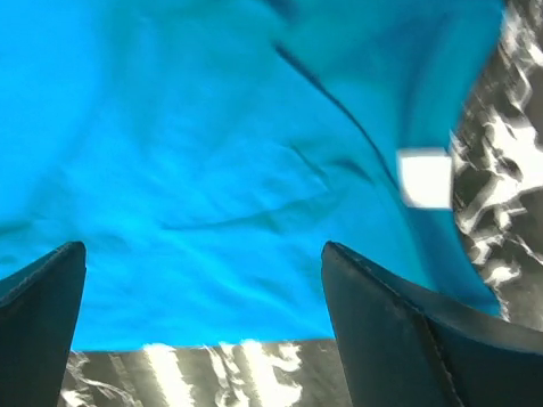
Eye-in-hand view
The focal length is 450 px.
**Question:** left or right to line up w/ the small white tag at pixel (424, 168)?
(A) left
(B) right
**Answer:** (B)

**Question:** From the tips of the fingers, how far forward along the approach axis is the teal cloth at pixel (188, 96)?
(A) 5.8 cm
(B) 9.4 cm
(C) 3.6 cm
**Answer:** (B)

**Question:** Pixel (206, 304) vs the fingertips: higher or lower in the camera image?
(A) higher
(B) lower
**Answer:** (B)

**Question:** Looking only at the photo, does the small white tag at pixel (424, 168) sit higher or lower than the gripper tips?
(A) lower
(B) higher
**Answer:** (B)

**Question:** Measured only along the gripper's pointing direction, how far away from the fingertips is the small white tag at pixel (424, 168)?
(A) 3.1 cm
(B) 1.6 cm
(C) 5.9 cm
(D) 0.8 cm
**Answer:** (C)

